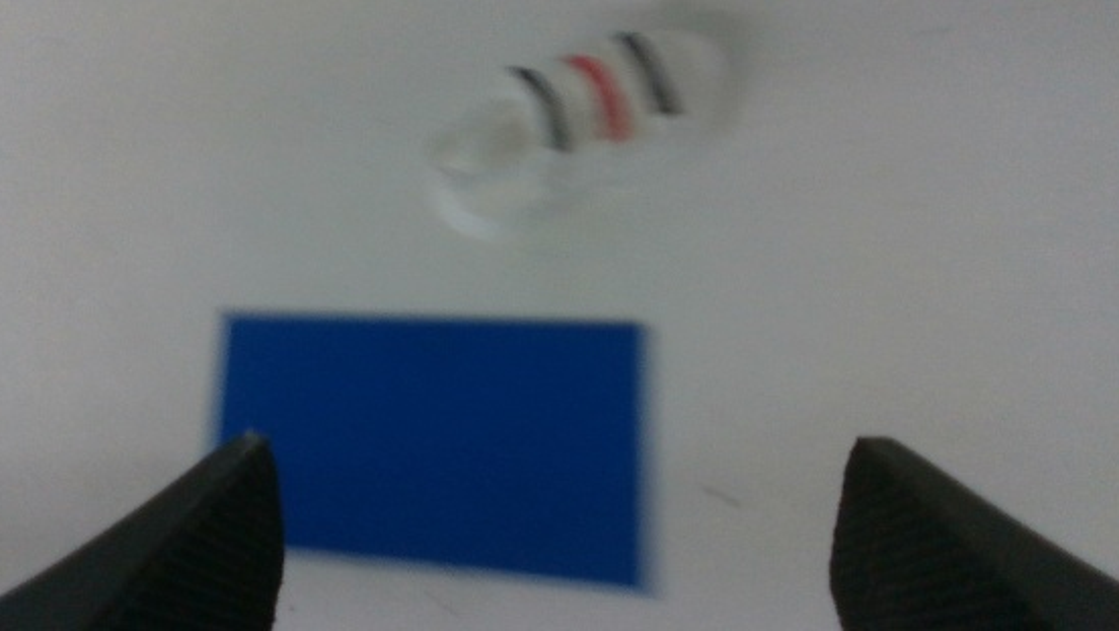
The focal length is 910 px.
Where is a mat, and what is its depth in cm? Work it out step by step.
Location: (434, 447)
Opposite edges: (430, 565), (436, 320)
Apparent span = sqrt((436 - 430)**2 + (565 - 320)**2) = 245 px
Physical span ~ 10.1 cm
Distance from the camera = focal length * physical span / apparent span = 910 * 10.1 / 245 = 37.5 cm
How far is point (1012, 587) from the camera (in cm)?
8.1
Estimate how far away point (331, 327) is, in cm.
41.3
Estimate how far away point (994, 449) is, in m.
0.319
